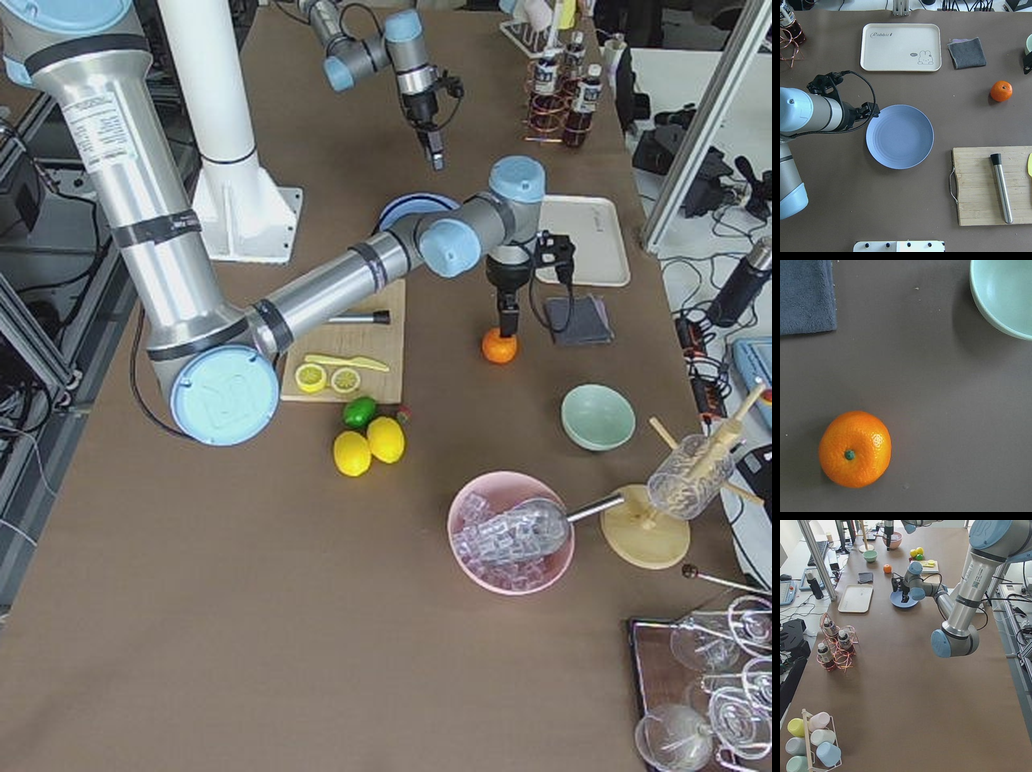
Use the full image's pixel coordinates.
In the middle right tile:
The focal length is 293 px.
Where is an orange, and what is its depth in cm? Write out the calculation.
Location: (855, 449)
Edges: (855, 411), (855, 487)
Size in the image = 487 - 411 = 76 px
Actual size ~ 7.1 cm
Distance from the camera = focal length * actual size / size in the image = 293 * 7.1 / 76 = 27.4 cm
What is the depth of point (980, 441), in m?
0.316
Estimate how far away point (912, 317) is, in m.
0.332
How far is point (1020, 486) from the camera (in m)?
0.310
